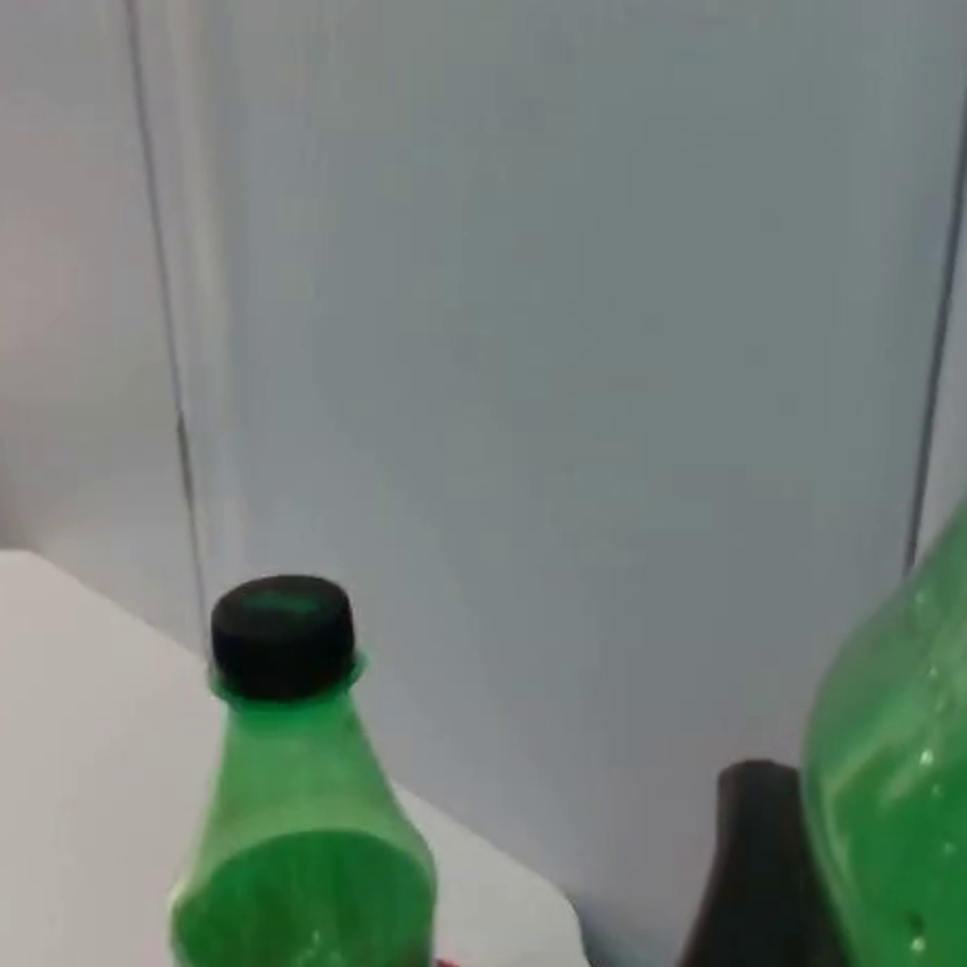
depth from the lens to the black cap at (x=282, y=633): 26.8 centimetres
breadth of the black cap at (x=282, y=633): 2.9 centimetres
